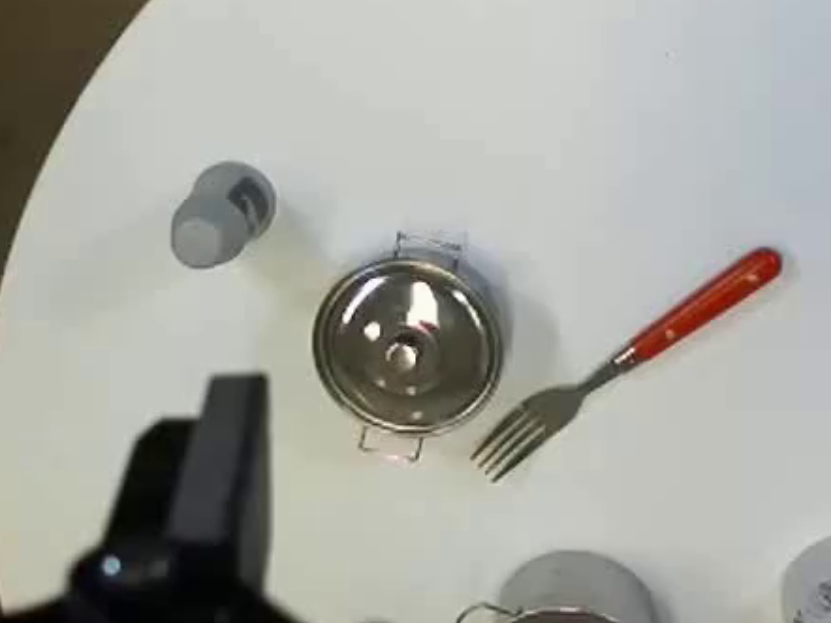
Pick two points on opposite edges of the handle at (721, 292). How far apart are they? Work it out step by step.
Real size: about 9.8 cm
Opposite edges: (623, 360), (778, 254)
Size in pixels = sqrt((778 - 623)^2 + (360 - 254)^2) = 188 px
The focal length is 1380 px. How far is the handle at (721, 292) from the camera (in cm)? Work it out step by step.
Distance from the camera = focal length * real size / size in pixels = 1380 * 9.8 / 188 = 71.9 cm
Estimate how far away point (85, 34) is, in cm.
173.2
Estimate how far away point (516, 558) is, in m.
0.793
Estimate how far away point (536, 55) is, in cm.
69.7
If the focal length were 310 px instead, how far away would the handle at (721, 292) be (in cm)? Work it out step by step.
Distance from the camera = focal length * real size / size in pixels = 310 * 9.8 / 188 = 16.2 cm
